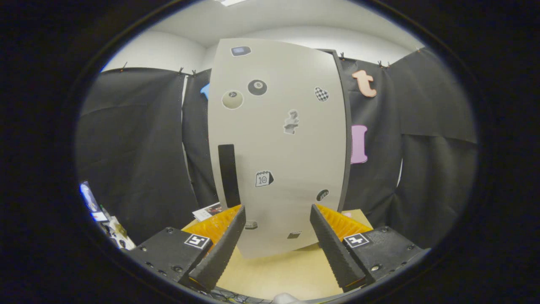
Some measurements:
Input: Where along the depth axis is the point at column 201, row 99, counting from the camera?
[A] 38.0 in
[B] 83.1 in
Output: A
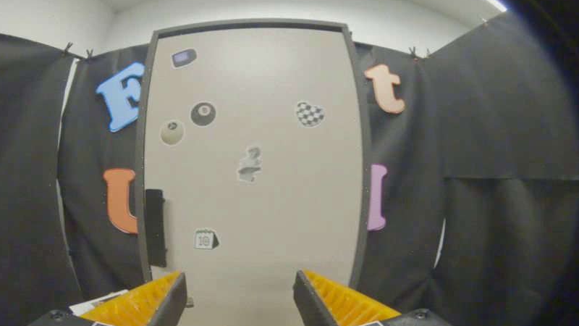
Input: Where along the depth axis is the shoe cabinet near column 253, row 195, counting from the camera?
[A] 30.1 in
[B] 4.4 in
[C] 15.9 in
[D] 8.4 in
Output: C
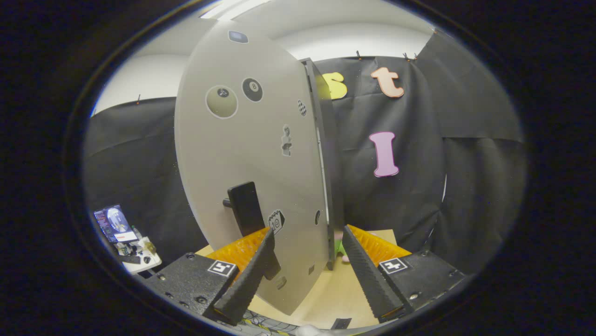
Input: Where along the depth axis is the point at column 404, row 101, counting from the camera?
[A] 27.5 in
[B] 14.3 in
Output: A
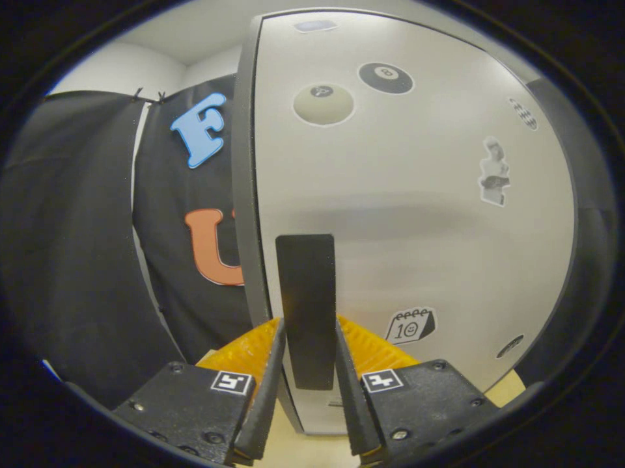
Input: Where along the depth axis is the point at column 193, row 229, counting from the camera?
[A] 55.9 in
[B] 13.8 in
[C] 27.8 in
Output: C
